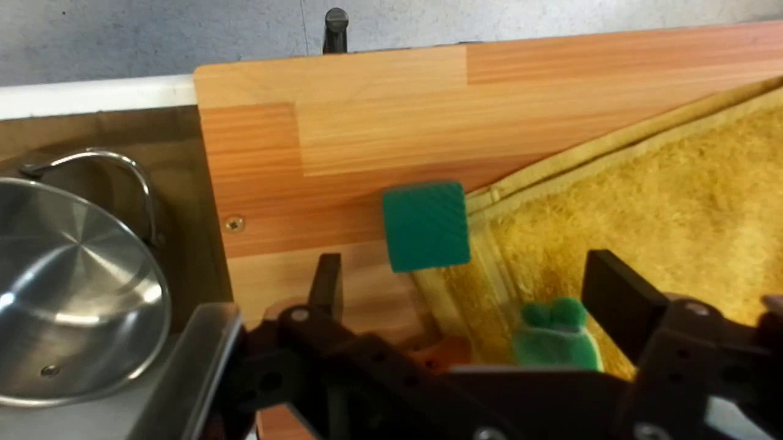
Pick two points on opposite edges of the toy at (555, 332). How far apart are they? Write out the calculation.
Real span: about 2.9 cm
Edges: (516, 331), (590, 334)
Span in pixels = sqrt((590 - 516)^2 + (334 - 331)^2) = 74 px
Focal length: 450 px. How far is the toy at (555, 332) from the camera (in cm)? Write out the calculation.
Depth = focal length * real span / span in pixels = 450 * 2.9 / 74 = 17.6 cm
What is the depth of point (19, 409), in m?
0.224
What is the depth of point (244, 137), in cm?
17.6
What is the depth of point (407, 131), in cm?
18.3
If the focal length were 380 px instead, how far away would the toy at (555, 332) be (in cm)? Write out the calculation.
Depth = focal length * real span / span in pixels = 380 * 2.9 / 74 = 14.9 cm
